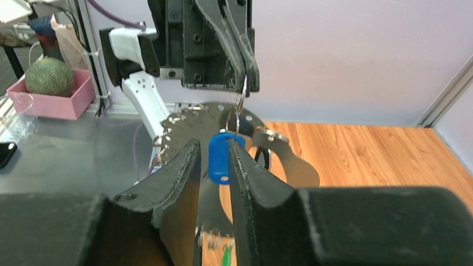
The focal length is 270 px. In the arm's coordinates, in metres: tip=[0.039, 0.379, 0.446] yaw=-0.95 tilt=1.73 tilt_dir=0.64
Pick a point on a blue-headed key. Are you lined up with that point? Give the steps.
Blue-headed key: pixel (218, 144)
Where the gripper would land if lowered vertically: (206, 146)
Error right in the image ≈ 0.006 m
Error up in the image ≈ -0.003 m
Image right, in the arm's axes = (cos(yaw), sin(yaw)) = (cos(-0.95), sin(-0.95)) = (0.582, -0.813)
Image up, in the arm's axes = (-sin(yaw), cos(yaw)) = (0.813, 0.582)
Move = error right * image right + error up * image up = 0.006 * (0.582, -0.813) + (-0.003) * (0.813, 0.582) = (0.001, -0.007) m
Goal = tip + move = (0.039, 0.379) + (0.001, -0.007) = (0.040, 0.372) m
Length of the move = sqrt(0.001^2 + (-0.007)^2) = 0.007 m
Lined up (within 0.02 m)? 0.007 < 0.02, so yes
